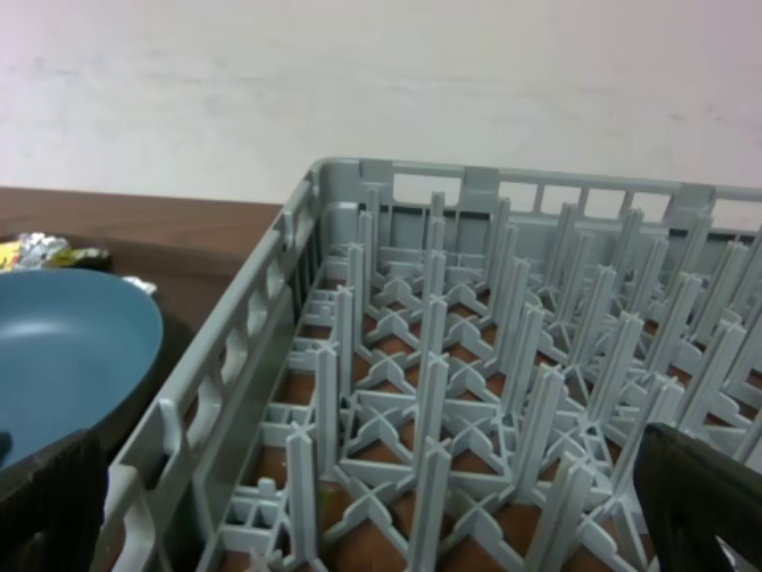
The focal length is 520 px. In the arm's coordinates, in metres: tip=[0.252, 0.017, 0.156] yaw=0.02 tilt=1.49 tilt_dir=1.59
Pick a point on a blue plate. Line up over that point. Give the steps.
Blue plate: at (15, 351)
Where the gripper would land: below the picture
Offset right in the picture ≈ -0.249 m
Offset up in the picture ≈ 0.221 m
Picture right, in the arm's axes = (cos(yaw), sin(yaw)) = (cos(0.02), sin(0.02)) = (1.000, 0.020)
Picture up, in the arm's axes = (-sin(yaw), cos(yaw)) = (-0.020, 1.000)
Move = offset right × picture right + offset up × picture up = -0.249 × (1.000, 0.020) + 0.221 × (-0.020, 1.000) = (-0.253, 0.216) m
New position = tip + move = (0.252, 0.017) + (-0.253, 0.216) = (-0.001, 0.233) m
Distance to move = √((-0.253)² + 0.216²) = 0.333 m
Lined up to begin with (within 0.02 m)? 0.333 ≥ 0.02, so no
